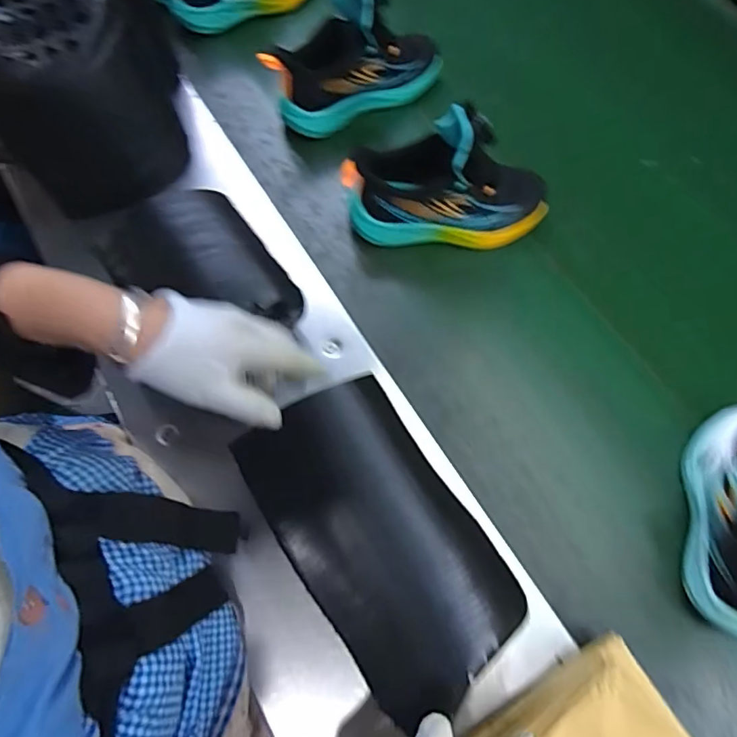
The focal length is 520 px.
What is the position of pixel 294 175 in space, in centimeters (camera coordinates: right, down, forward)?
(-8.9, -23.5, 63.8)

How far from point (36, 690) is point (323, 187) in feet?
1.809

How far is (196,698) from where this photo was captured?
350mm

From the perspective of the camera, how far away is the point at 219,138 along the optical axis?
0.644 metres

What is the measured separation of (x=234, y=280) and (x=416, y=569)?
28.5cm

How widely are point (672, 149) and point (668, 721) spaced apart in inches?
24.63

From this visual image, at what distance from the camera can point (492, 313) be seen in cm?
58.2

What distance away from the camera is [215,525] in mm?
413

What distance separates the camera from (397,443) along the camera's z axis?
41.2 cm

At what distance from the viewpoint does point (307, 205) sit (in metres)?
0.613

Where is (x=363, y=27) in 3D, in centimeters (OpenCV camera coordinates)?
(-0.4, -37.1, 56.9)

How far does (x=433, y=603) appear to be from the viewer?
359 mm

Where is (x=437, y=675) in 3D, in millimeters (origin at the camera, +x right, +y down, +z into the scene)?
(47, 206, 344)

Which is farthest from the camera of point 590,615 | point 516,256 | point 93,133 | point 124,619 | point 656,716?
point 516,256

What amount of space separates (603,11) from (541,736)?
36.63 inches

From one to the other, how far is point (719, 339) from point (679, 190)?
0.213 m

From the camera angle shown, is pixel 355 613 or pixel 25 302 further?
pixel 355 613

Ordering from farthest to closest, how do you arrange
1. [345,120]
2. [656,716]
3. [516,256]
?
[345,120], [516,256], [656,716]

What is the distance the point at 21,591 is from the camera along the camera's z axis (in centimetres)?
22.8

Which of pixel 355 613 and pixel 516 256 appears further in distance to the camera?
pixel 516 256

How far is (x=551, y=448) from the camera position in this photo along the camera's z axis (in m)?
0.534

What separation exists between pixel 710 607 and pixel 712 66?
28.08 inches

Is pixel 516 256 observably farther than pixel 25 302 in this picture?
Yes
